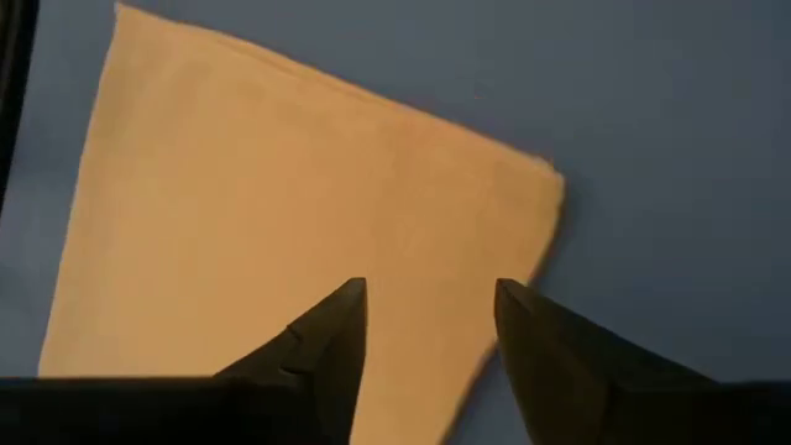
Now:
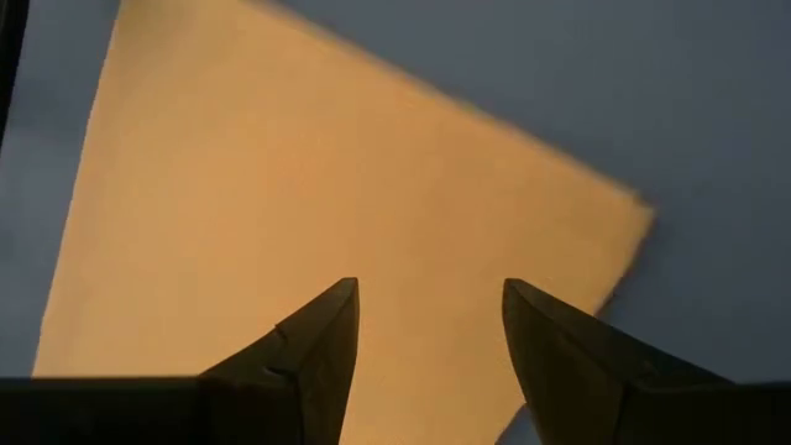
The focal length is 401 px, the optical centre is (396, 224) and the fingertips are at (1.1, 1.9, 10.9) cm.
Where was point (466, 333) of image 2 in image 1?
[424, 322]
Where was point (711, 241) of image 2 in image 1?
[619, 200]
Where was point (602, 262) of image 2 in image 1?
[530, 236]
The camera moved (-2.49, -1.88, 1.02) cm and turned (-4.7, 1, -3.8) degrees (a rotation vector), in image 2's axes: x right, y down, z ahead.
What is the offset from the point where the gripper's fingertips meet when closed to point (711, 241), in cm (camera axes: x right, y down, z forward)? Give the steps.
Match in image 1: (619, 200)
Lens distortion: small
With the camera's turn undone = (619, 200) rotated by (4.7, -1, 3.8) degrees = (614, 182)
Disparity in x = 614 − 711 = -97 px
Pixels from centre = 614 − 396 = 218 px
Depth = (focal length × move right − pixels from centre × move ahead) ÷ disparity = (401 × (-2.49) − 218 × 1.02) ÷ (-97) = (-998.49 − 222.36) ÷ (-97) = -1220.85 ÷ (-97) = 12.6 cm
Right of the camera = (x − centre x) × depth ÷ focal length = (711 − 396) × 12.6 ÷ 401 = 9.9 cm
Down from the camera = (y − centre y) × depth ÷ focal length = (241 − 224) × 12.6 ÷ 401 = 0.5 cm
Offset = (right, down, depth) − fingertips = (9.9, 0.5, 12.6) − (1.1, 1.9, 10.9) = (8.8, -1.4, 1.7) cm
Between the fingers? no
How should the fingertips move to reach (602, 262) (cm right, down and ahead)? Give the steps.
Match in image 1: (530, 236)
Lens distortion: small
With the camera's turn undone = (530, 236) rotated by (4.7, -1, 3.8) degrees = (522, 212)
Disparity in x = 522 − 602 = -80 px
Pixels from centre = 522 − 396 = 126 px
Depth = (focal length × move right − pixels from centre × move ahead) ÷ disparity = (401 × (-2.49) − 126 × 1.02) ÷ (-80) = (-998.49 − 128.52) ÷ (-80) = -1127.01 ÷ (-80) = 14.1 cm
Right of the camera = (x − centre x) × depth ÷ focal length = (602 − 396) × 14.1 ÷ 401 = 7.2 cm
Down from the camera = (y − centre y) × depth ÷ focal length = (262 − 224) × 14.1 ÷ 401 = 1.3 cm
Offset = (right, down, depth) − fingertips = (7.2, 1.3, 14.1) − (1.1, 1.9, 10.9) = (6.1, -0.6, 3.2) cm
Between the fingers? no
